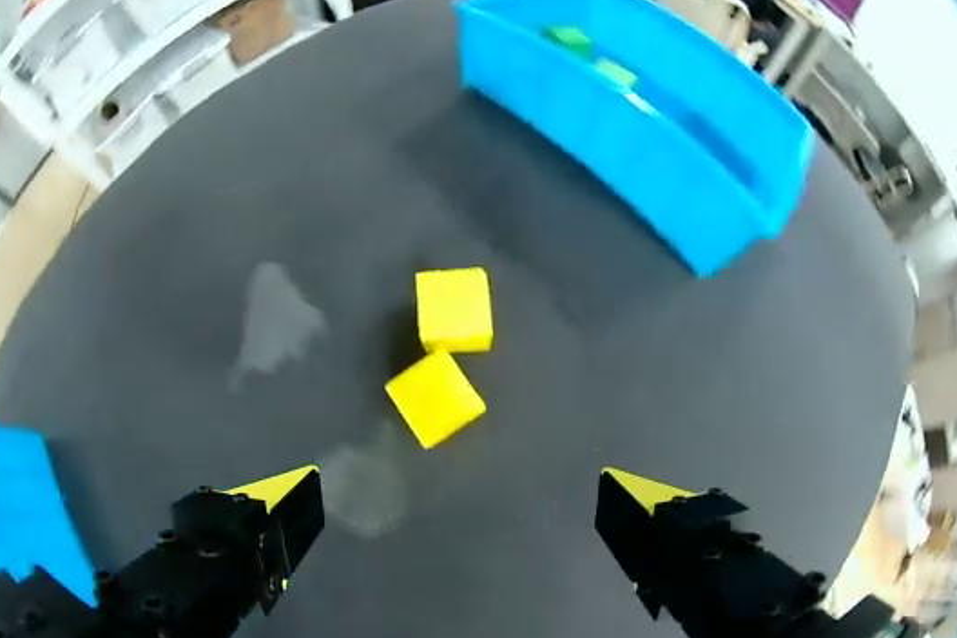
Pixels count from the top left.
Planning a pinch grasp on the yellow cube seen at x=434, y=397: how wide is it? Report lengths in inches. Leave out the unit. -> 1
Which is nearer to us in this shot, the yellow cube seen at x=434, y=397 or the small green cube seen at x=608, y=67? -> yellow cube
